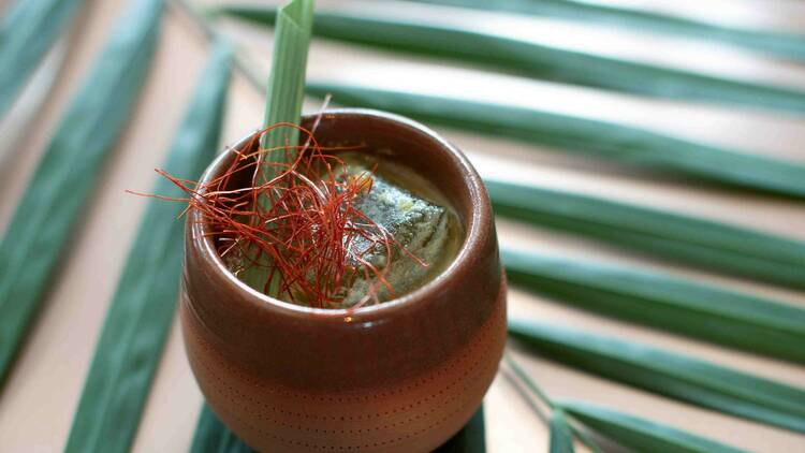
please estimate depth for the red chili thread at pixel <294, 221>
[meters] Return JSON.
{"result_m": 0.374}

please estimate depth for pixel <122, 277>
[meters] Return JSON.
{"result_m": 0.440}

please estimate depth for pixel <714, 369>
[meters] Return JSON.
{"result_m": 0.420}

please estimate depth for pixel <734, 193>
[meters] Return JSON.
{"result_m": 0.475}

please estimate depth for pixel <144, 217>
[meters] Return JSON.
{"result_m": 0.458}

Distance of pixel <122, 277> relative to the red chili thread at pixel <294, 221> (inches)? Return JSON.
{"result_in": 3.5}

